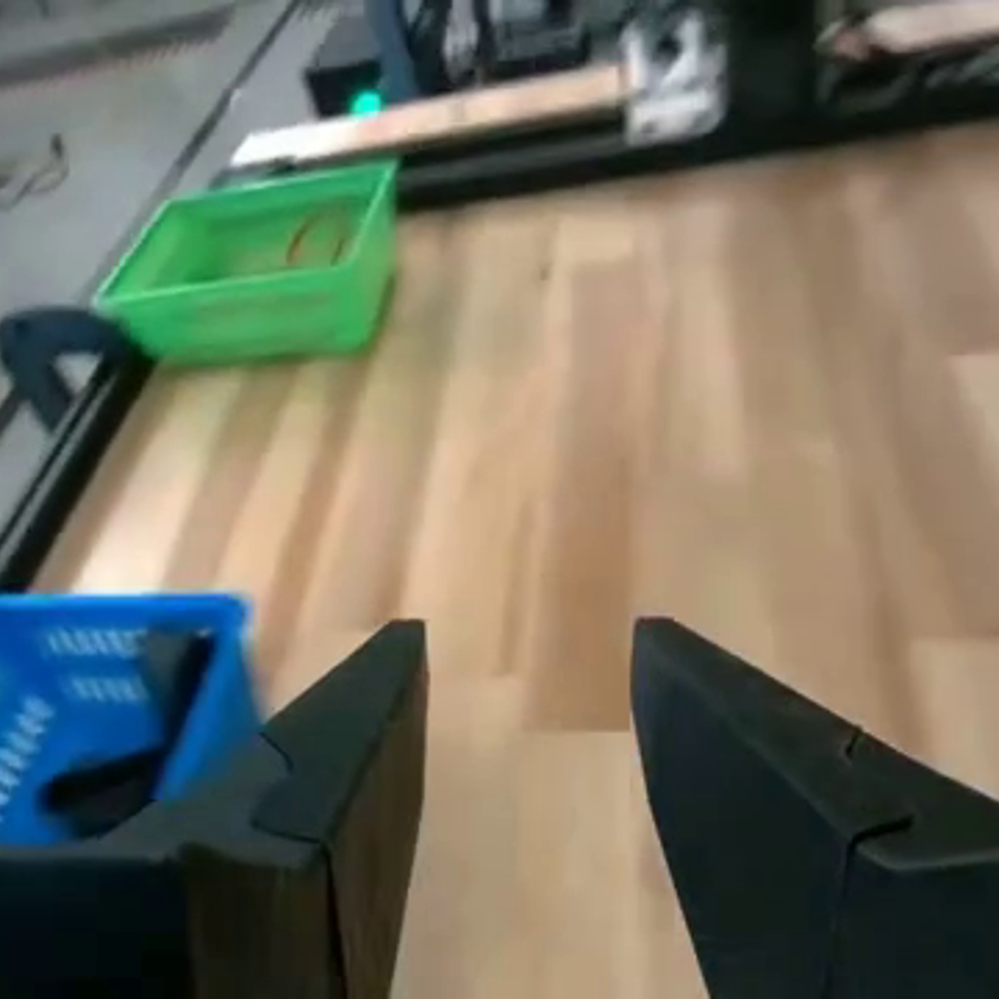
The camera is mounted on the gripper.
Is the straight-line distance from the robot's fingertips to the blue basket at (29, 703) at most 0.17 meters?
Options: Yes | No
No
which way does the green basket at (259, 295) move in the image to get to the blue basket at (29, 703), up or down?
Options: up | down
down
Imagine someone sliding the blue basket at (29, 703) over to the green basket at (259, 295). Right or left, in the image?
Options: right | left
right
